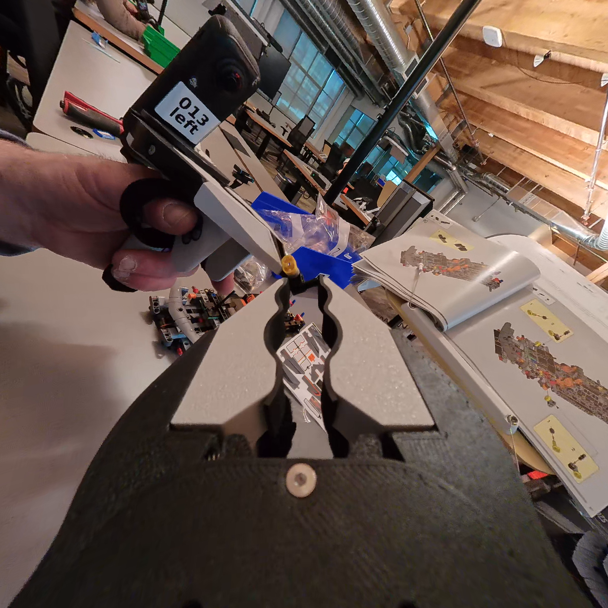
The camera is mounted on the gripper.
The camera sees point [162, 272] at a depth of 19 cm.
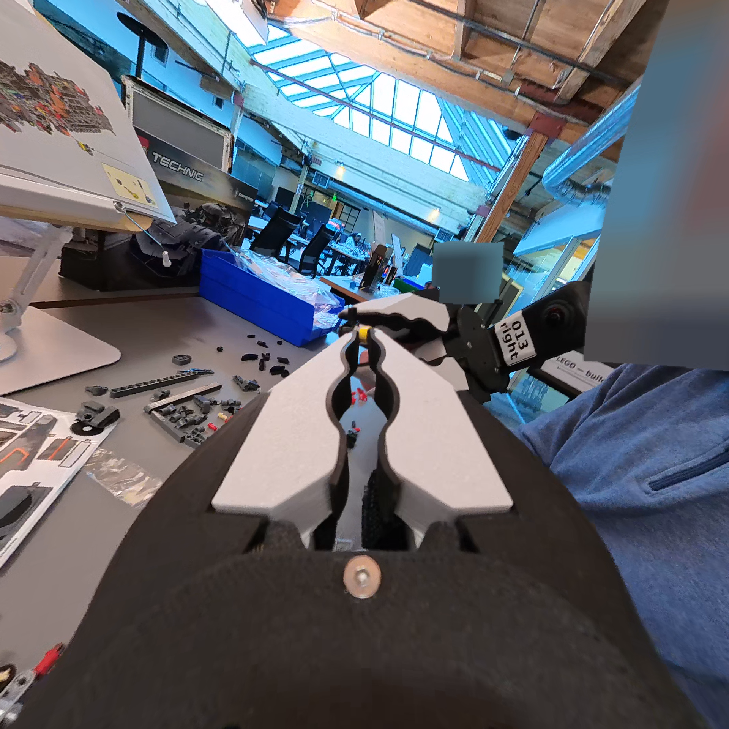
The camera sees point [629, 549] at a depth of 23 cm.
